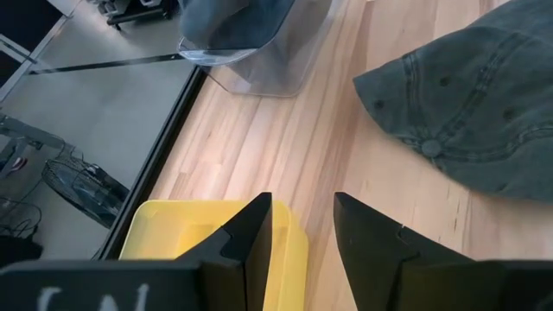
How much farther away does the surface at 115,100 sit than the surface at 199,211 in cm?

217.3 centimetres

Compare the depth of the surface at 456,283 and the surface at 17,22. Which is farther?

The surface at 17,22

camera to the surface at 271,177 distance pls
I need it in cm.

33.5 centimetres

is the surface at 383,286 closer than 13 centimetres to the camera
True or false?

True

